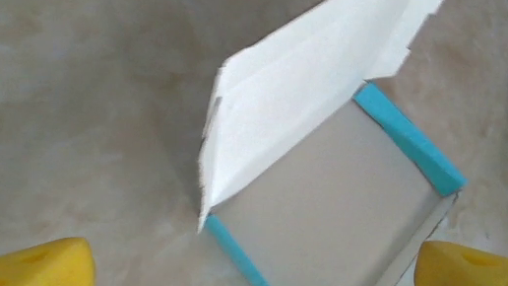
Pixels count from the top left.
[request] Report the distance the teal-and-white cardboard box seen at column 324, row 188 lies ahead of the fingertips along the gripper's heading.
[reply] roughly 8.2 in
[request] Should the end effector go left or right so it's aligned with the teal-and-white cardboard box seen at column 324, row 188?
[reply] right
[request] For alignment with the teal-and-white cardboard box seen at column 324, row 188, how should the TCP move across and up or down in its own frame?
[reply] 2.4 in right and 5.1 in down
